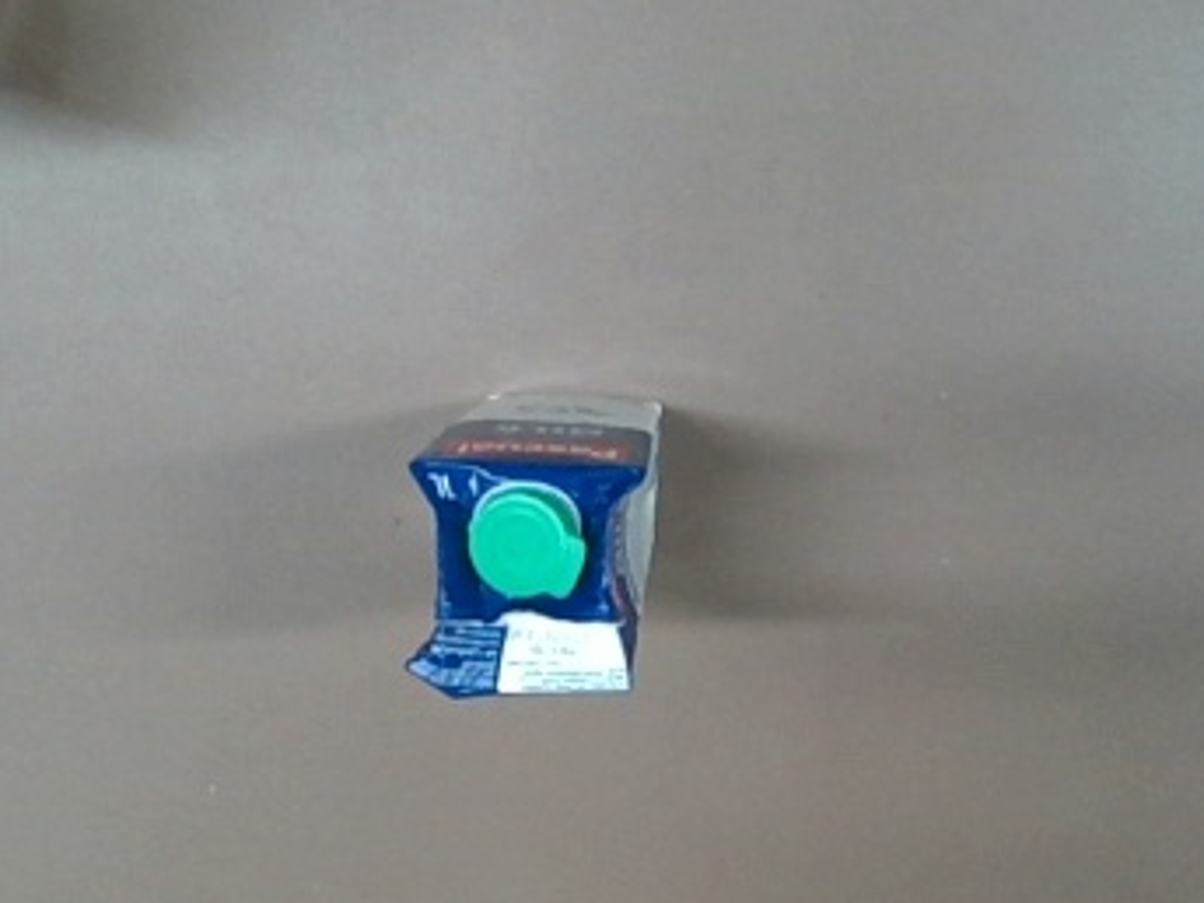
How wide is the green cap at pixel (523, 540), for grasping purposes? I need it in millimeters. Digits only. 34
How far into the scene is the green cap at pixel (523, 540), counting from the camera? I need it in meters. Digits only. 0.395
